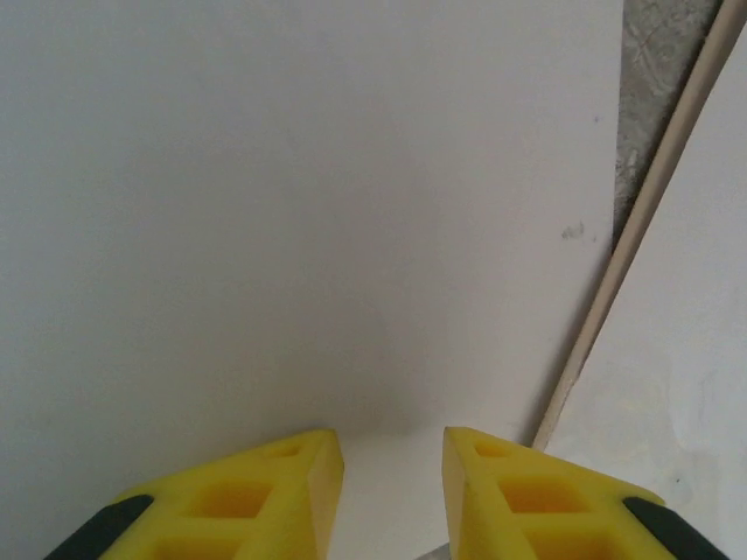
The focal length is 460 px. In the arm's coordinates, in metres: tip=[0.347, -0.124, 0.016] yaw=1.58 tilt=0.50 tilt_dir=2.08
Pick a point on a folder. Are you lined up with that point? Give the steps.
Folder: at (689, 350)
Going straight down, the gripper lands at: (380, 446)
Gap right in the image ≈ 0.099 m
Gap up in the image ≈ 0.006 m
Image right, in the arm's axes = (cos(yaw), sin(yaw)) = (cos(1.58), sin(1.58)) = (-0.009, 1.000)
Image up, in the arm's axes = (-sin(yaw), cos(yaw)) = (-1.000, -0.009)
Move = gap right × image right + gap up × image up = 0.099 × (-0.009, 1.000) + 0.006 × (-1.000, -0.009) = (-0.007, 0.099) m
Goal = tip + move = (0.347, -0.124) + (-0.007, 0.099) = (0.340, -0.025) m
Length of the move = √((-0.007)² + 0.099²) = 0.099 m
Lined up (within 0.02 m)? 0.099 ≥ 0.02, so no
